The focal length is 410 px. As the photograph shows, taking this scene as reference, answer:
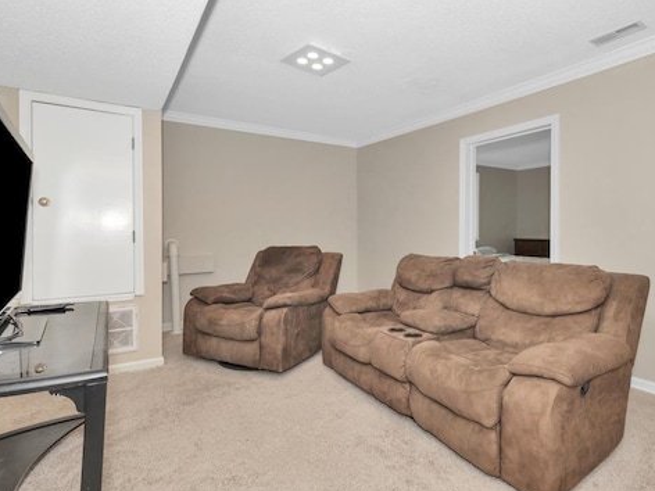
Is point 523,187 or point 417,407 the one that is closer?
point 417,407

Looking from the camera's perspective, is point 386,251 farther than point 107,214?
Yes

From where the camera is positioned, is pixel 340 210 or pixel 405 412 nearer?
pixel 405 412

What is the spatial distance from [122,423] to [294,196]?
3413mm

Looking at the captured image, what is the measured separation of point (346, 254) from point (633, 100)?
3678mm

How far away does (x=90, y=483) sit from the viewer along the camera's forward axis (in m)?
1.14

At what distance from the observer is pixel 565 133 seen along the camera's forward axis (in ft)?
10.1

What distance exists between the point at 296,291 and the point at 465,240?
180cm

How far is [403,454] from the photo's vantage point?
1.95m

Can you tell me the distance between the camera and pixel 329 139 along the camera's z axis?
18.0ft

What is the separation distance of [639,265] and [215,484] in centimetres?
291

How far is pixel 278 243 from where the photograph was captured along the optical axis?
17.1 feet

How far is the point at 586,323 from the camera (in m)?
2.00

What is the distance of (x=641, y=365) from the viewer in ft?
8.54

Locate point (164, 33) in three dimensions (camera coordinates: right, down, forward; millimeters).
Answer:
(-834, -1099, 2279)

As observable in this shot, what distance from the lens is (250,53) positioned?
3.00m

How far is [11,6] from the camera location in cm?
210

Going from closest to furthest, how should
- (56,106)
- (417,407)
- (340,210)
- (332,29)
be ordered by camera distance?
1. (417,407)
2. (332,29)
3. (56,106)
4. (340,210)

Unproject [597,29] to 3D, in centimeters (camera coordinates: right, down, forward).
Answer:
(170, -135, 246)

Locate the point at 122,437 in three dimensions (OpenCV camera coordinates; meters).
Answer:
(-1.05, 1.00, 2.22)

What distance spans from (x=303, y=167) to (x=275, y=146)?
0.43 m

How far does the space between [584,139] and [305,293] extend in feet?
8.12

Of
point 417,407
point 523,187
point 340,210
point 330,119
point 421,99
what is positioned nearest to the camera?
point 417,407
